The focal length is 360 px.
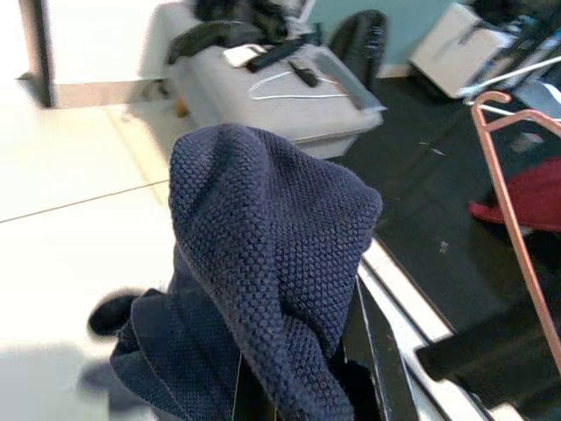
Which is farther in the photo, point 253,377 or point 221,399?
point 221,399

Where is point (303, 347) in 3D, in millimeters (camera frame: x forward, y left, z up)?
(61, -4, -23)

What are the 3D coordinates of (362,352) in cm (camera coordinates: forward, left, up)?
(6.6, -1.5, -2.6)

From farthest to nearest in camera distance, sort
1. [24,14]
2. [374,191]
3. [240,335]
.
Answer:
[24,14] > [374,191] > [240,335]

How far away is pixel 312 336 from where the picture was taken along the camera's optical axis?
0.205ft

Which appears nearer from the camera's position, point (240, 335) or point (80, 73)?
point (240, 335)

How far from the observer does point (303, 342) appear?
0.200 ft

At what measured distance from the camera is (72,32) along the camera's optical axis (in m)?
0.973

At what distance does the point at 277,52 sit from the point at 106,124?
1.891 ft

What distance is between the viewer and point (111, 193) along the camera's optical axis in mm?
1001

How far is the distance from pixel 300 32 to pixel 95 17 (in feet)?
1.944

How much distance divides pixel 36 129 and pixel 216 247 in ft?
3.934

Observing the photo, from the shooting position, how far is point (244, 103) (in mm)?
884

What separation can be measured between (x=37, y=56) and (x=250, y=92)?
0.608 metres

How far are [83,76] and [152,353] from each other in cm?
122.6

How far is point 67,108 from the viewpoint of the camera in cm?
110.0

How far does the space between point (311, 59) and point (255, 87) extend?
309mm

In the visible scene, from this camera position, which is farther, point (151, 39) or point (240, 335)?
point (151, 39)

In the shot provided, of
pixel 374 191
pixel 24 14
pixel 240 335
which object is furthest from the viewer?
pixel 24 14

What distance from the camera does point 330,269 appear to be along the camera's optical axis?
0.065m

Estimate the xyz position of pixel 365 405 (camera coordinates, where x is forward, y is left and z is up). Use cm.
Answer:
(6.0, -1.4, -3.3)

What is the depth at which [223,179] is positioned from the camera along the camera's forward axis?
7.2 cm

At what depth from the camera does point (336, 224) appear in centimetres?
7.1
